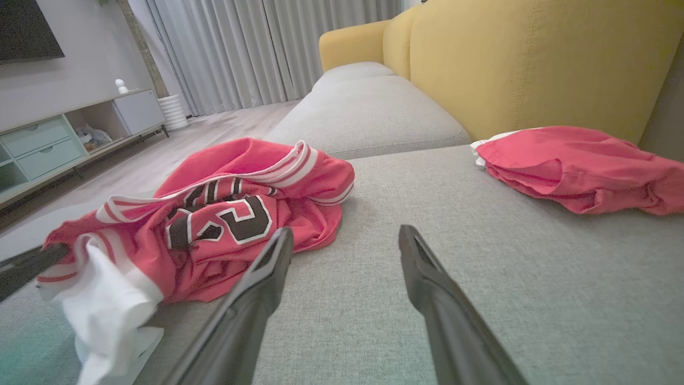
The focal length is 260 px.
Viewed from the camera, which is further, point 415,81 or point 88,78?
point 88,78

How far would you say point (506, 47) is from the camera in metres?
0.501

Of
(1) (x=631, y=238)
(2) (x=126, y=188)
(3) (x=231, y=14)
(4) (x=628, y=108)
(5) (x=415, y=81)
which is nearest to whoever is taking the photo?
(1) (x=631, y=238)

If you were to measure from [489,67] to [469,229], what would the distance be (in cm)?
51.9

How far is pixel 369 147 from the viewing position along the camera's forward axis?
58.9 centimetres

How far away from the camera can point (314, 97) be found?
1.123 metres

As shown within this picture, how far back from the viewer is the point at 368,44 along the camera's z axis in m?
2.432

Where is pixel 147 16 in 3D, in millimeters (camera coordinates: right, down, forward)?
(-2319, -2351, 2987)

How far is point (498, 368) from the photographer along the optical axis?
58mm

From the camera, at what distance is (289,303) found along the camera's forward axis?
0.640 ft

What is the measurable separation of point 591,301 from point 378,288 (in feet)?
0.456

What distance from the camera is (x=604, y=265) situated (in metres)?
0.185

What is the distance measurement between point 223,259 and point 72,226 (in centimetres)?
10.6

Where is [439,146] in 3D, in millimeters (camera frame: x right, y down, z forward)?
(215, -150, 580)

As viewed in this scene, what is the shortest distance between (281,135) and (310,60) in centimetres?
309.7

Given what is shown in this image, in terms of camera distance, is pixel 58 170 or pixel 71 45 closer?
pixel 58 170

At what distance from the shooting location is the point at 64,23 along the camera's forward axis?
204.3cm

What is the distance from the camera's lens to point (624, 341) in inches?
5.61

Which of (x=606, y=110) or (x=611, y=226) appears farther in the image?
(x=606, y=110)

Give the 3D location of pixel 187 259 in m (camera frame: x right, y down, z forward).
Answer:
(-0.121, 0.035, 0.204)

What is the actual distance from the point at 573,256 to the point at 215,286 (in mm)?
279

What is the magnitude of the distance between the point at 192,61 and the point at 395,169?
4.015 metres

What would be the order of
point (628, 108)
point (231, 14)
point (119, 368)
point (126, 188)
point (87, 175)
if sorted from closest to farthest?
point (119, 368), point (628, 108), point (126, 188), point (87, 175), point (231, 14)
